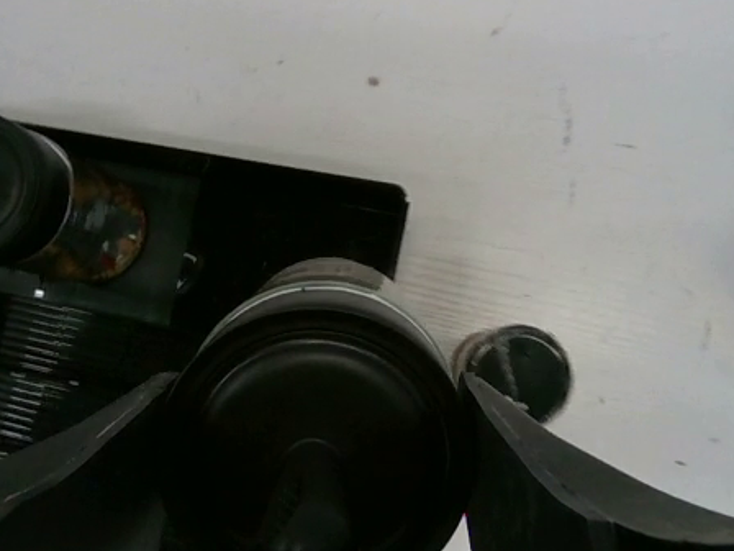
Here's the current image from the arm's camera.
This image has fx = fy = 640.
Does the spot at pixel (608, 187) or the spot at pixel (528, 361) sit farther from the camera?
The spot at pixel (608, 187).
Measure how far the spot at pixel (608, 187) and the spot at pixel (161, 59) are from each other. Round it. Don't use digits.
Twenty-seven centimetres.
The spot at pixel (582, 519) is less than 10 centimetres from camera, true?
Yes.
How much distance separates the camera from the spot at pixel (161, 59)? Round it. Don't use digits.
Thirty-eight centimetres.
